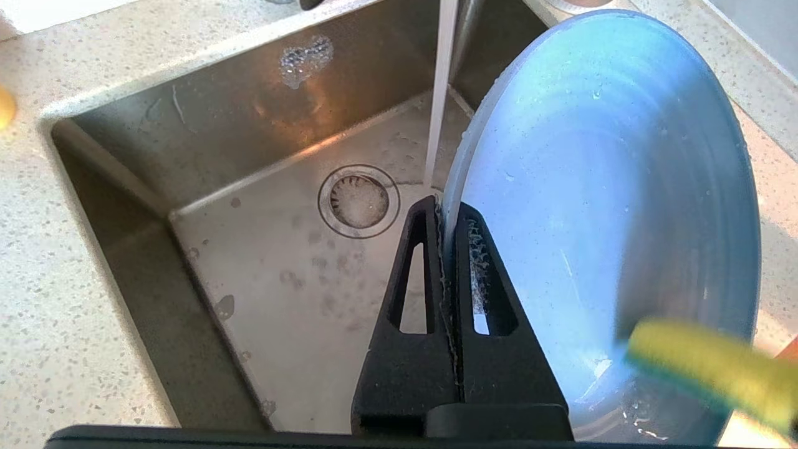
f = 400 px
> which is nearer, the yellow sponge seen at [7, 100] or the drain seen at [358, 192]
yellow sponge
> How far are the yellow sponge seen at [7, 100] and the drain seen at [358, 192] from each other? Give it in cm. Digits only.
37.3
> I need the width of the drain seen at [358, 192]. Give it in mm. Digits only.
114
